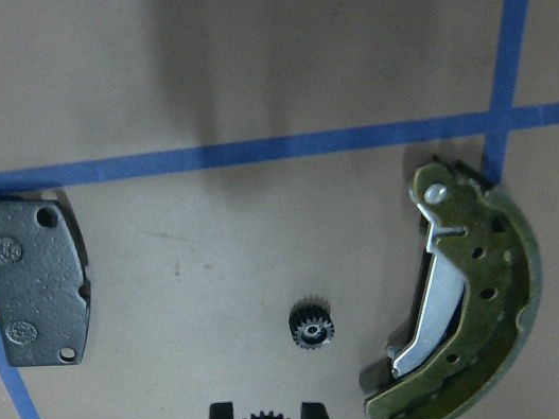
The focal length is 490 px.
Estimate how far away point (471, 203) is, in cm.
19.1
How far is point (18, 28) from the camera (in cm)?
16.0
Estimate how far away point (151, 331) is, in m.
0.22
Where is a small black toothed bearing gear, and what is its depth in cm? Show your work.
Position in the image: (312, 328)
Opposite edges: (290, 331), (331, 321)
Size in the image = sqrt((331 - 290)^2 + (331 - 321)^2) = 42 px
Physical size ≈ 1.9 cm
Depth = focal length * physical size / size in the image = 490 * 1.9 / 42 = 22.2 cm
